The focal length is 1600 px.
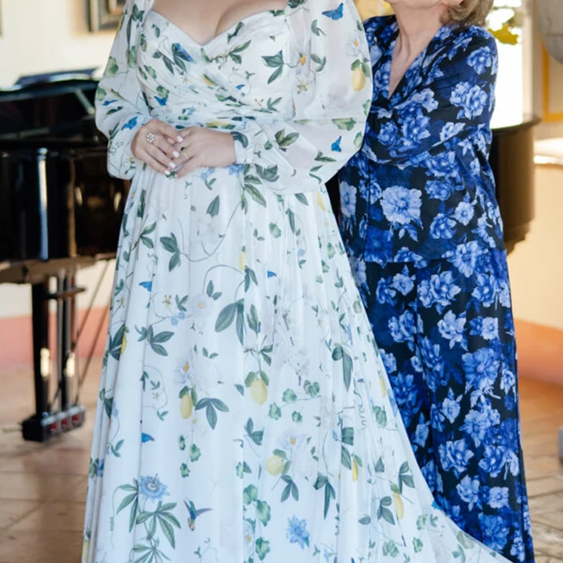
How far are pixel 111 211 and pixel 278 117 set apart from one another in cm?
207

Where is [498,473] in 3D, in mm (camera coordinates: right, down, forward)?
(517, 456, 3781)

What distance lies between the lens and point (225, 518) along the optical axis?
311 cm

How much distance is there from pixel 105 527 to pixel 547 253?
3851mm

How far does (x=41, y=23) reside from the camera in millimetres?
7042

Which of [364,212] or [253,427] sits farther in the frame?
[364,212]

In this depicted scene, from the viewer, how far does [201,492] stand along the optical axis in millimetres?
3107

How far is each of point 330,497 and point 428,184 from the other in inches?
35.6

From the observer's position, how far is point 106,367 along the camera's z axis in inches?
128

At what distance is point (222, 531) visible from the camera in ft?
10.2

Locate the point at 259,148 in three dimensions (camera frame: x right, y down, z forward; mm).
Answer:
(-43, -259, 3125)

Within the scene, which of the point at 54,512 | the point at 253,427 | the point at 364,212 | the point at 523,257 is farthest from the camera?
the point at 523,257

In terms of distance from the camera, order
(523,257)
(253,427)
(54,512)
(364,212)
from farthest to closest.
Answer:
(523,257) → (54,512) → (364,212) → (253,427)

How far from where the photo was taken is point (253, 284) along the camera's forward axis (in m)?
3.13

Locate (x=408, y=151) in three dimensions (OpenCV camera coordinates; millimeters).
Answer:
(290, -296, 3652)

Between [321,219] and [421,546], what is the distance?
70 cm

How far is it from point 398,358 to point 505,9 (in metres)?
2.70

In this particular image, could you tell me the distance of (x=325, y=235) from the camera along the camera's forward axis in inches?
127

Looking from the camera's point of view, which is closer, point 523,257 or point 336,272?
point 336,272

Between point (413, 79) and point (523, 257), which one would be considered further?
point (523, 257)

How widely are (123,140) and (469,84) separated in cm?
85

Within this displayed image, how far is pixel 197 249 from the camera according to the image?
3.13m

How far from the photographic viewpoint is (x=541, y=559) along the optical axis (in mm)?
4506
